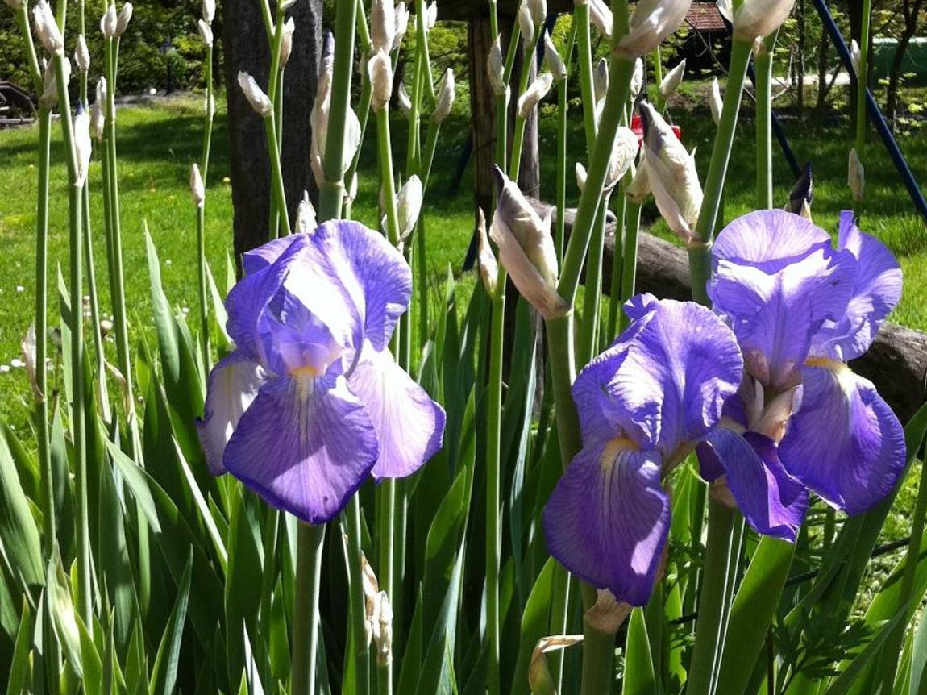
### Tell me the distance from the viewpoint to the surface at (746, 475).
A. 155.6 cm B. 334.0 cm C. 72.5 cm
C. 72.5 cm

